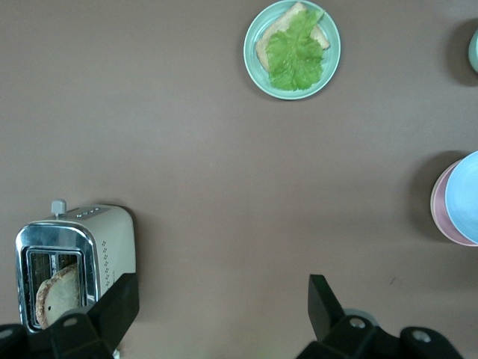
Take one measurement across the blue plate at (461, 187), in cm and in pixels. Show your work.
Actual size ~ 14.7 cm
Edge pixels: (461, 161), (461, 232)
Size in pixels = 232 - 161 = 71 px
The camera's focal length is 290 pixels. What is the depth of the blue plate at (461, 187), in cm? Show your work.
Distance = focal length * actual size / size in pixels = 290 * 14.7 / 71 = 60.0 cm
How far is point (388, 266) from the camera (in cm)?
64.4
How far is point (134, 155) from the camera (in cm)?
64.7
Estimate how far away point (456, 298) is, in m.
0.644
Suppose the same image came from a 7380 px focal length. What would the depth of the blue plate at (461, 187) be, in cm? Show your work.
Distance = focal length * actual size / size in pixels = 7380 * 14.7 / 71 = 1528.0 cm
